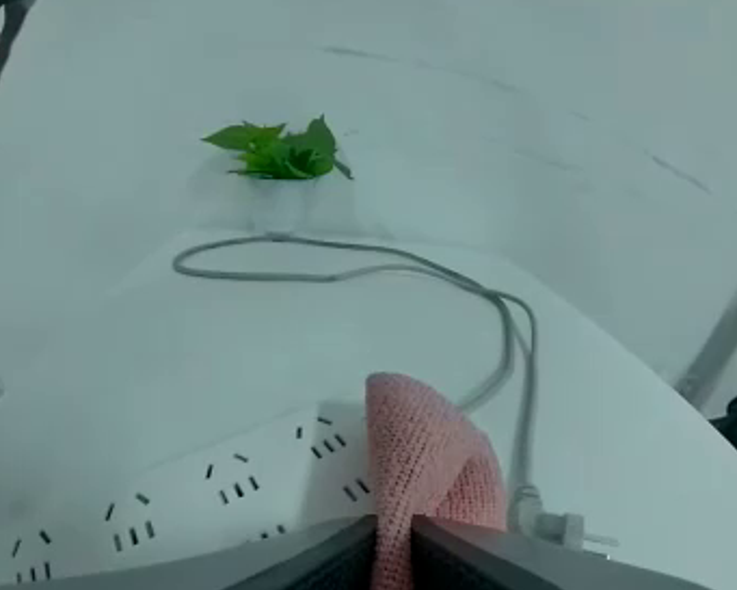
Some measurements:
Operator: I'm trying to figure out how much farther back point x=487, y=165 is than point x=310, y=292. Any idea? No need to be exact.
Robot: 23 centimetres
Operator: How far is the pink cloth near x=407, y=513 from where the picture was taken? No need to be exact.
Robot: 8 centimetres
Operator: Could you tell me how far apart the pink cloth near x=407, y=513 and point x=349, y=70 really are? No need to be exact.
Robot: 62 centimetres
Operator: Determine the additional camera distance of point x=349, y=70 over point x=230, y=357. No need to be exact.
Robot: 27 centimetres
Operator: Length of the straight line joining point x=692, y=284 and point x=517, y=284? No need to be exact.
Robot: 86 centimetres
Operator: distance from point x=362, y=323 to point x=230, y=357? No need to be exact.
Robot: 13 centimetres
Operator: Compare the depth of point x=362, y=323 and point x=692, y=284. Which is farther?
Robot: point x=692, y=284
